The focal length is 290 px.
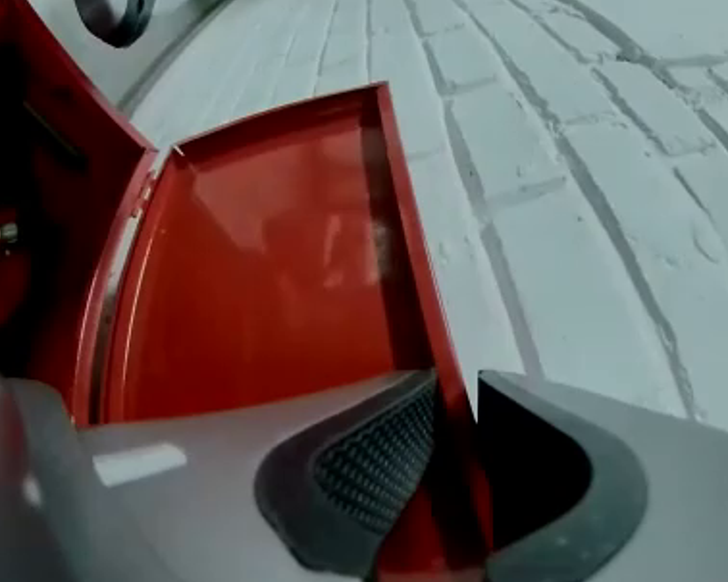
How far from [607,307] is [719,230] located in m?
0.087

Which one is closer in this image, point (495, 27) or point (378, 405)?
point (378, 405)

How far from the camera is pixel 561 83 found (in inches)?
5.81

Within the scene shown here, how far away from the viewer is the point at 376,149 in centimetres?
17.9

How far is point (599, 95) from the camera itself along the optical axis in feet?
0.429

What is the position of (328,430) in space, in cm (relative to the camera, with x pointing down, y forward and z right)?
(3.4, 7.3, -1.0)

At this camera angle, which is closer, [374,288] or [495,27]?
[374,288]

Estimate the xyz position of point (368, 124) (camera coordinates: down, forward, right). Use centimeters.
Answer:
(-11.7, 18.9, -0.2)

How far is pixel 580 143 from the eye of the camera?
0.424 feet

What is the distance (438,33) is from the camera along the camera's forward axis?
0.230 meters

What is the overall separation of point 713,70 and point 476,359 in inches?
12.87

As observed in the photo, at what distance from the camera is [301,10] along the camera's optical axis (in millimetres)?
438

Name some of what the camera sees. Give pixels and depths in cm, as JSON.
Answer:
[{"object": "lid", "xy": [262, 257], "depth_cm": 17.8}]

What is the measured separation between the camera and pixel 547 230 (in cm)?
12.6

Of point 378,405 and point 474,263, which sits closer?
point 378,405

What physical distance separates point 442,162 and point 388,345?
116 mm

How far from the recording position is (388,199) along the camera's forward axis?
164 millimetres

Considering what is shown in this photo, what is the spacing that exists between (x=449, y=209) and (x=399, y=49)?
0.732 feet
